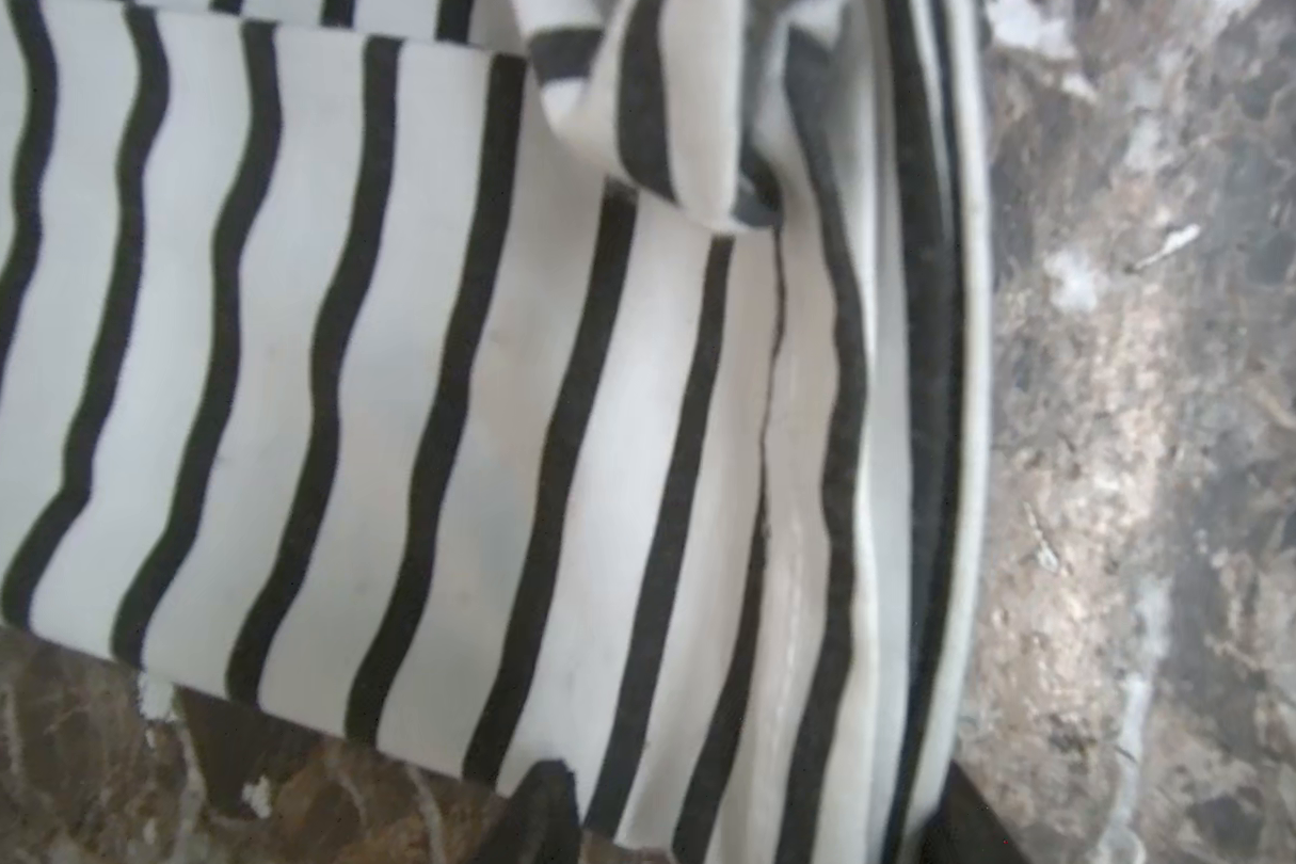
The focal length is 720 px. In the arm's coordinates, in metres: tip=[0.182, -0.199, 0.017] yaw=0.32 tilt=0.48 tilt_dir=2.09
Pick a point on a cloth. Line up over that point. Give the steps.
Cloth: at (360, 242)
Going straight down, the gripper lands at: (745, 795)
Offset right in the picture ≈ -0.055 m
Offset up in the picture ≈ 0.071 m
Picture right, in the arm's axes = (cos(yaw), sin(yaw)) = (cos(0.32), sin(0.32)) = (0.949, 0.315)
Picture up, in the arm's axes = (-sin(yaw), cos(yaw)) = (-0.315, 0.949)
Move = offset right × picture right + offset up × picture up = -0.055 × (0.949, 0.315) + 0.071 × (-0.315, 0.949) = (-0.075, 0.050) m
Goal = tip + move = (0.182, -0.199) + (-0.075, 0.050) = (0.107, -0.149) m
Length of the move = √((-0.075)² + 0.050²) = 0.090 m
Lined up before the move (within 0.02 m)? 0.090 ≥ 0.02, so no
